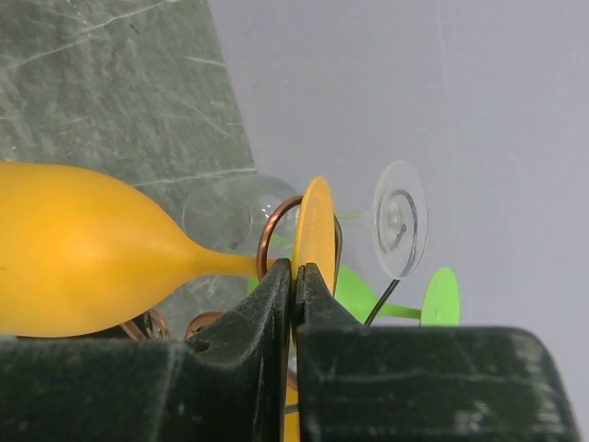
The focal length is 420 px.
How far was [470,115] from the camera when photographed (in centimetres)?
40.0

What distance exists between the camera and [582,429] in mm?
458

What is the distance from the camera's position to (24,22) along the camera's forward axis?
1.267 feet

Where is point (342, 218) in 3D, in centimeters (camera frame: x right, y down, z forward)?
(6.6, -0.3, 56.6)

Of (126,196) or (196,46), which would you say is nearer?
(126,196)

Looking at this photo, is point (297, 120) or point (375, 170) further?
point (297, 120)

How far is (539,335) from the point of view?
1.471ft

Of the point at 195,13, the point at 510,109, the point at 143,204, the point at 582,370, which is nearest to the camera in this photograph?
the point at 143,204

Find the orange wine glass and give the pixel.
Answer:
(72, 247)

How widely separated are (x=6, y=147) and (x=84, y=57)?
0.119 m

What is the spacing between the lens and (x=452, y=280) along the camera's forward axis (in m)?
0.319

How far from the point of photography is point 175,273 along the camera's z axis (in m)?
0.175

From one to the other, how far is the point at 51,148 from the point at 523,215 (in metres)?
0.470

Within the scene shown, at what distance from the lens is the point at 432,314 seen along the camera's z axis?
299 millimetres

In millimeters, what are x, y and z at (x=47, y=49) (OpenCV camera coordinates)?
(-235, -163, 401)

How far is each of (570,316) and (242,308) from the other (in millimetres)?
445

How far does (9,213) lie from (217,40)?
0.457 meters

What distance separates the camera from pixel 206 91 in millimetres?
544
